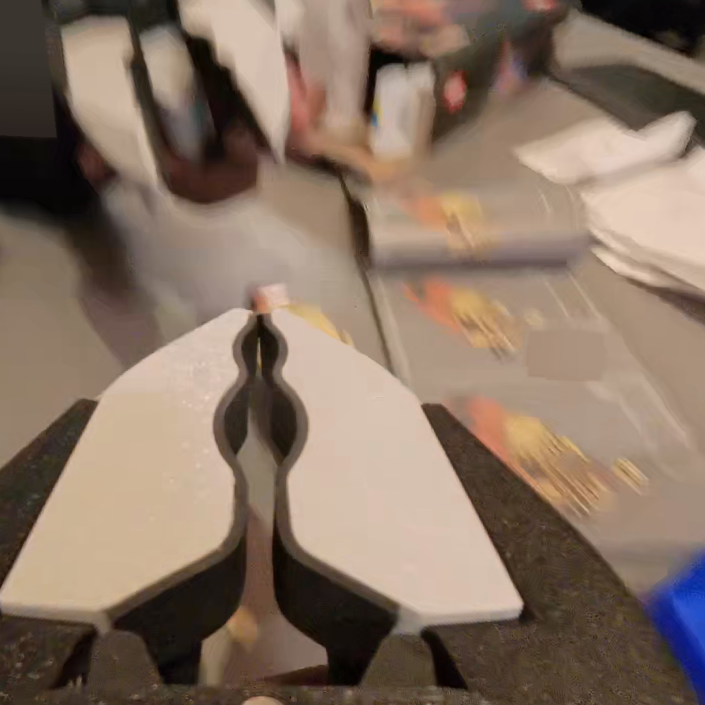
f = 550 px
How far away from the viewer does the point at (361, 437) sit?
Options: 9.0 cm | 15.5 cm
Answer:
9.0 cm
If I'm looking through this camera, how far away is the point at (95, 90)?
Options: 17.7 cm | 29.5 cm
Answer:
17.7 cm
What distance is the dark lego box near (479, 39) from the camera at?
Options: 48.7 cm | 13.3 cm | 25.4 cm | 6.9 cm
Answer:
48.7 cm
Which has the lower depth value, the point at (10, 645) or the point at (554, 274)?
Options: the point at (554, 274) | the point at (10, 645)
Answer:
the point at (10, 645)
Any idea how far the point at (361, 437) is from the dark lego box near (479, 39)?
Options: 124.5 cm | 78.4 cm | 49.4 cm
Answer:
49.4 cm
